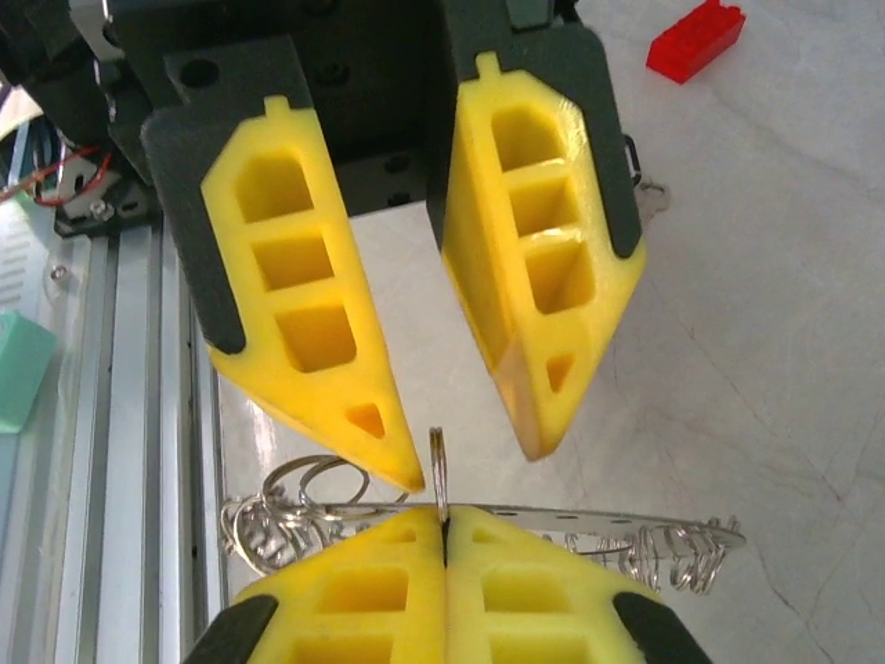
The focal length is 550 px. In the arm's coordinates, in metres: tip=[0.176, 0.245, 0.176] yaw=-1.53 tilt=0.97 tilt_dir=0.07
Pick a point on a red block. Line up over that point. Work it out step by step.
Red block: pixel (708, 31)
Where the gripper would land: (463, 599)
Error right in the picture: about 0.178 m
Error up in the picture: about 0.345 m
Picture right, in the arm's axes = (cos(yaw), sin(yaw)) = (cos(-1.53), sin(-1.53)) = (0.041, -0.999)
Picture up, in the arm's axes = (-sin(yaw), cos(yaw)) = (0.999, 0.041)
Move = error right * picture right + error up * picture up = 0.178 * (0.041, -0.999) + 0.345 * (0.999, 0.041) = (0.352, -0.164) m
Target = tip + move = (0.176, 0.245) + (0.352, -0.164) = (0.528, 0.081) m
Length of the move = sqrt(0.352^2 + (-0.164)^2) = 0.388 m
Lined up before the move (within 0.02 m)? 0.388 >= 0.02, so no
